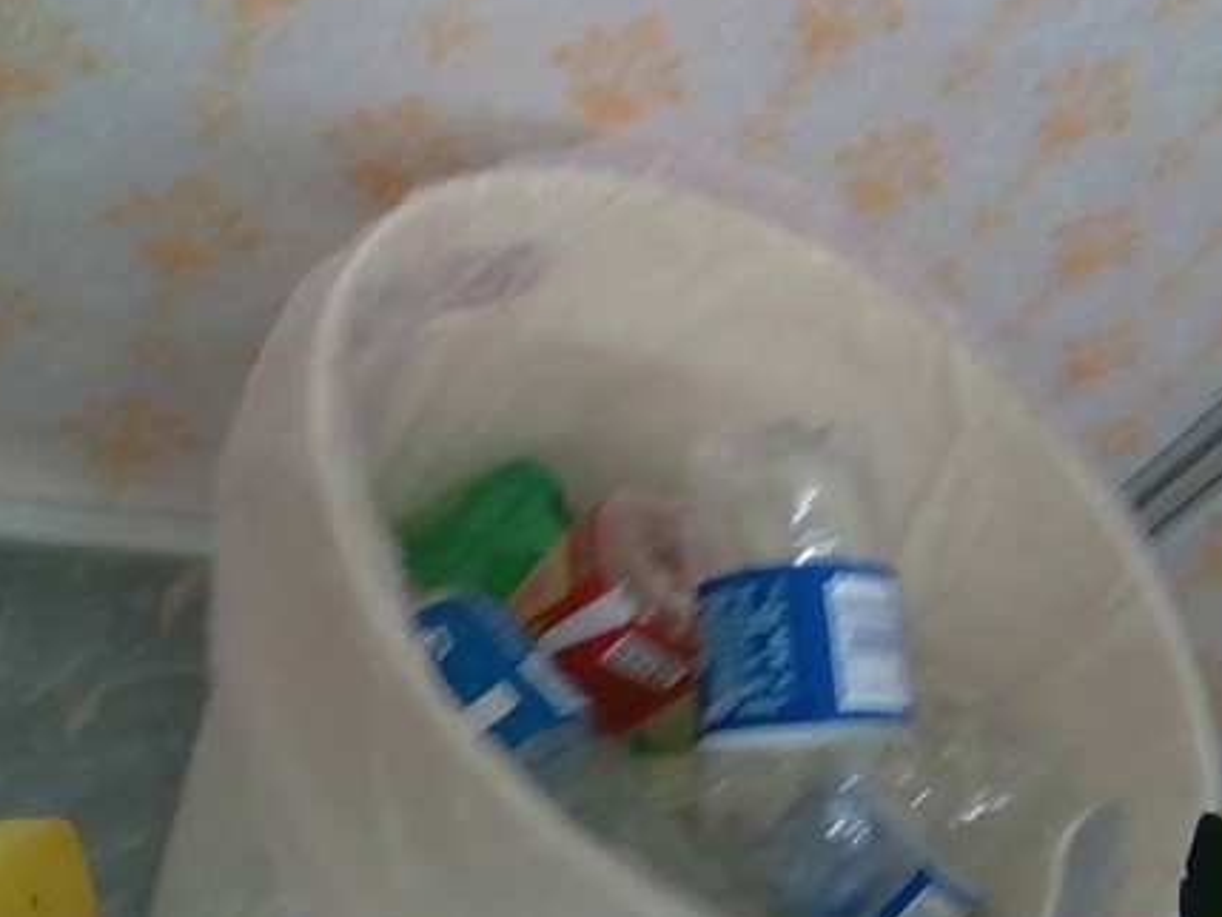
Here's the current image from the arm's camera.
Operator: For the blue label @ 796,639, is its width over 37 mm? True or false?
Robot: true
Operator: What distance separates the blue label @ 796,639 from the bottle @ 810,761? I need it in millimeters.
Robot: 30 mm
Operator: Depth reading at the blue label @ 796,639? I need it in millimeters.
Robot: 281 mm
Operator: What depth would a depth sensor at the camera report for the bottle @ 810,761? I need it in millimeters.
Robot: 274 mm
